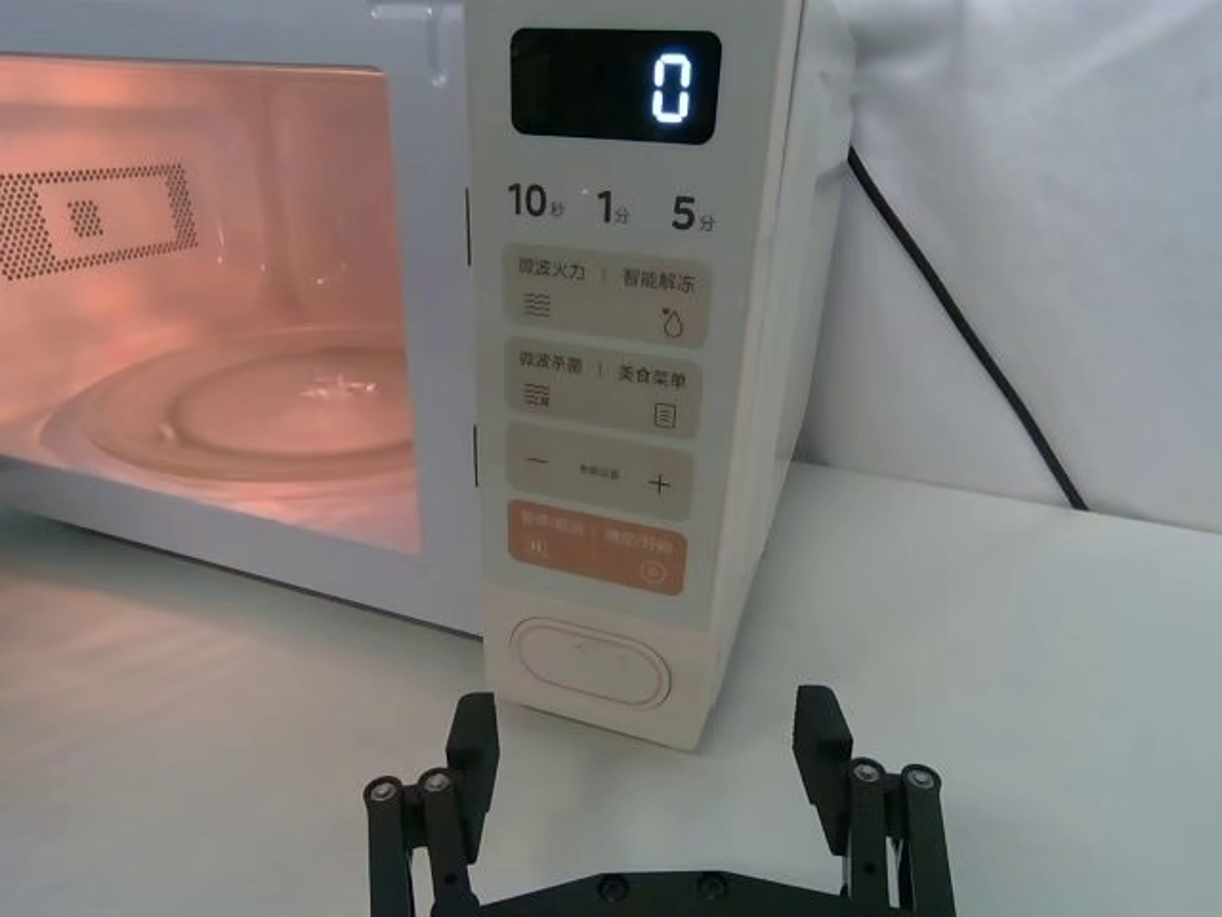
Input: How long is the button located at 594,665 please (mm)? Just the number.
Output: 59
